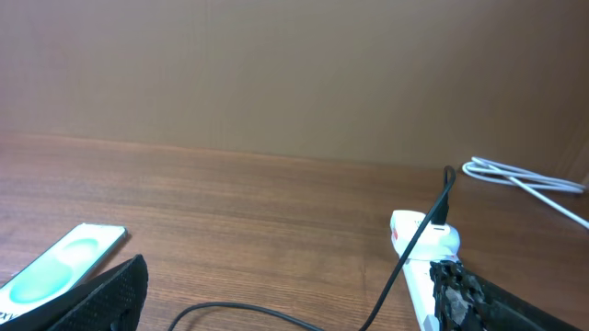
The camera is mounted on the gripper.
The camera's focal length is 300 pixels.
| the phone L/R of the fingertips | Left |
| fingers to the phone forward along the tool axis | 183 mm |
